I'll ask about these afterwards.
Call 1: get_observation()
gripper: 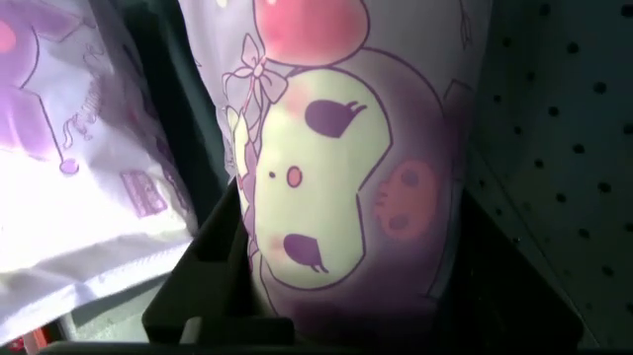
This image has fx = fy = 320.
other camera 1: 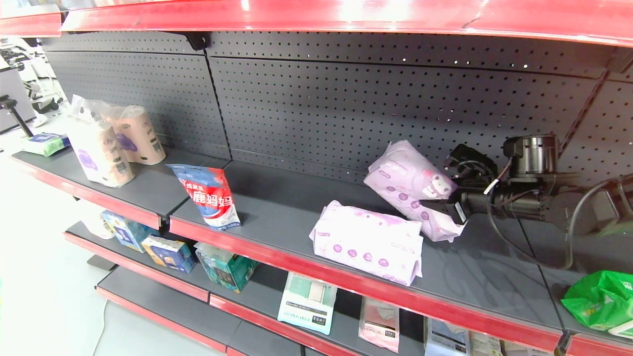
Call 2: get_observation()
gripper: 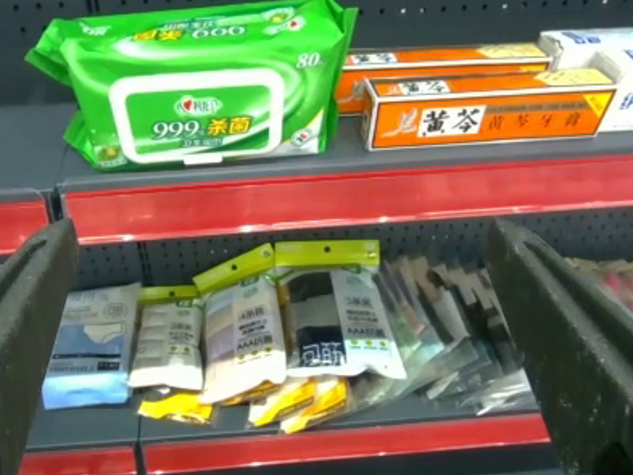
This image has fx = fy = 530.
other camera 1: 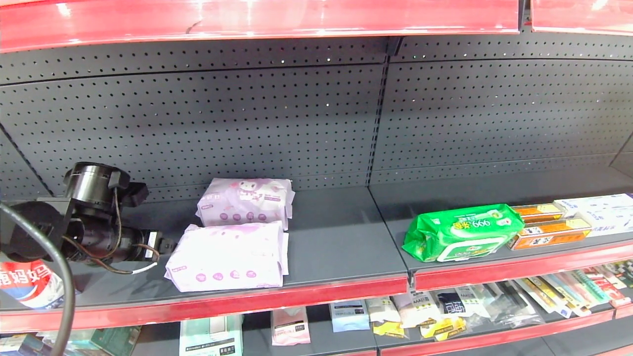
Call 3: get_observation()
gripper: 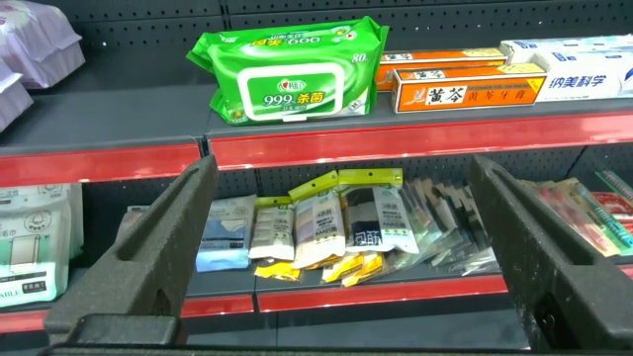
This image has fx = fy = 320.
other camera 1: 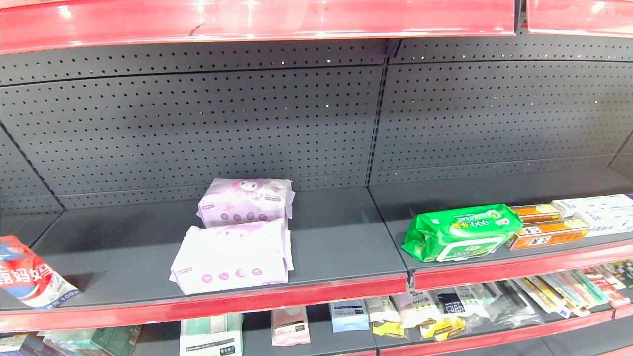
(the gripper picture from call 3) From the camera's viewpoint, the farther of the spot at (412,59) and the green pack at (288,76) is the spot at (412,59).
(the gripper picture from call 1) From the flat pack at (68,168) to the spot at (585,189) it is 10 inches.
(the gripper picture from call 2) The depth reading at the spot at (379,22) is 25 inches.
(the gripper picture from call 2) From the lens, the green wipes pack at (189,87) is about 13 inches away.
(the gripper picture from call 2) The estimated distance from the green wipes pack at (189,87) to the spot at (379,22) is 14 inches.
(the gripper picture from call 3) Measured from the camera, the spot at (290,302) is 28 inches away.
